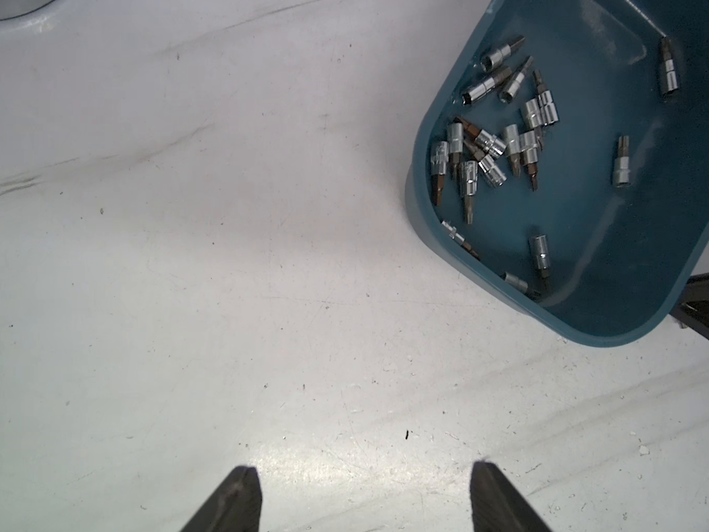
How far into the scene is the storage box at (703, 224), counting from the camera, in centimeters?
About 19.5 centimeters
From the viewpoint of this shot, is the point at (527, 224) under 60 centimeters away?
Yes
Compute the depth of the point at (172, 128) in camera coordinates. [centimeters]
About 21.3 centimeters
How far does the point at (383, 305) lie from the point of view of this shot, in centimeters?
About 23.2 centimeters
